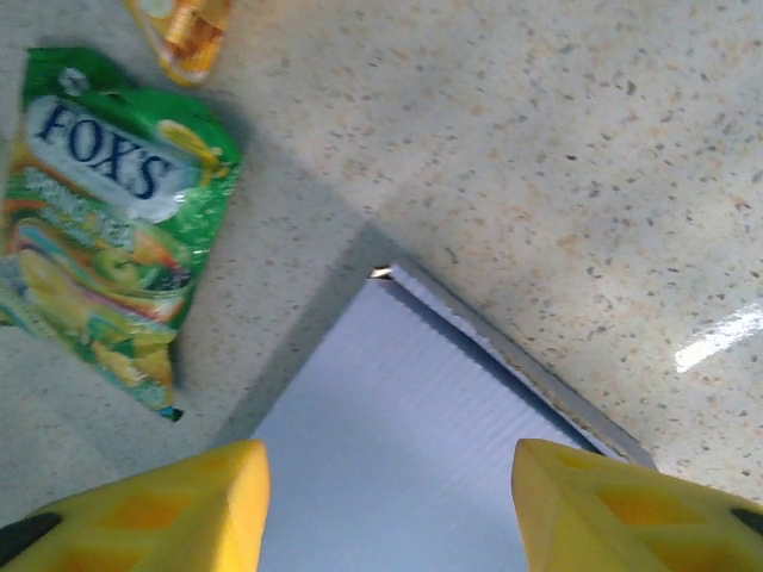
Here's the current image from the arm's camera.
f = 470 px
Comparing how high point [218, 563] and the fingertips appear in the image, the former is lower.
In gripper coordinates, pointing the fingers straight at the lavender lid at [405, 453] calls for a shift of 0.008 meters right and 0.072 meters down.
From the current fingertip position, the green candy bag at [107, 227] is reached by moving 0.123 meters left, 0.008 meters up and 0.126 meters forward.
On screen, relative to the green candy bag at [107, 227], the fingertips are lower.
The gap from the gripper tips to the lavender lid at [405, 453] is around 0.104 meters.
